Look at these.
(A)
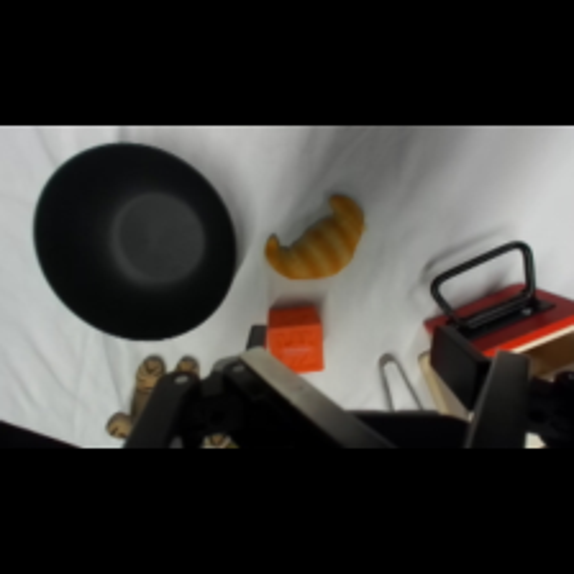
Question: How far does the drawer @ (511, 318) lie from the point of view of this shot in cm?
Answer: 32.8

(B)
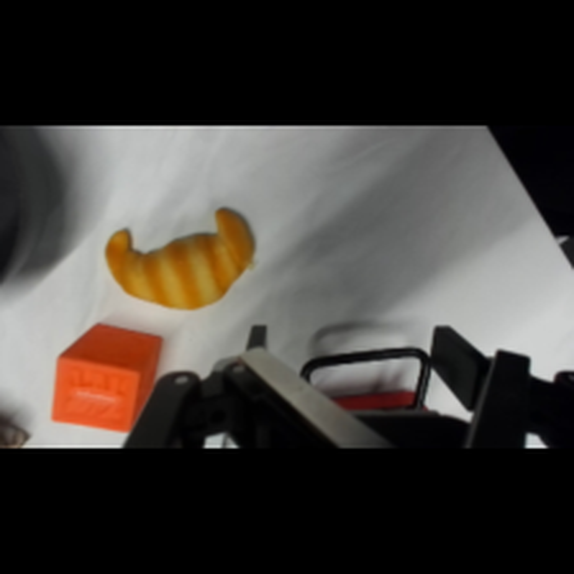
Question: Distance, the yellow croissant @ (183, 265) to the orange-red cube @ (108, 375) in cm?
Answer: 9.2

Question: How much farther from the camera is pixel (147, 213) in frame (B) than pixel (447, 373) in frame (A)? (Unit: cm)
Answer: 9.5

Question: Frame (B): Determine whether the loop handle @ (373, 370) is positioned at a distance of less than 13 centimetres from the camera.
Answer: no

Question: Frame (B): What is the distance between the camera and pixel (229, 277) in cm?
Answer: 22.8

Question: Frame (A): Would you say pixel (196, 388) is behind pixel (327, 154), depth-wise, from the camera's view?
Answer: no

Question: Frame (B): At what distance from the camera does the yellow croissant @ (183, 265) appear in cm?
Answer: 22.1

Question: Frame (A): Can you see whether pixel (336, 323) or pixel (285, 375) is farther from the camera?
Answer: pixel (336, 323)

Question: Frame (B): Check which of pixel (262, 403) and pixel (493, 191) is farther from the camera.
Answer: pixel (493, 191)

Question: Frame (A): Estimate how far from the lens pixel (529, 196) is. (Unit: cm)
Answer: 33.5

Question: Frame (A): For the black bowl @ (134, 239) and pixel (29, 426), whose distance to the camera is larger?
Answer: pixel (29, 426)

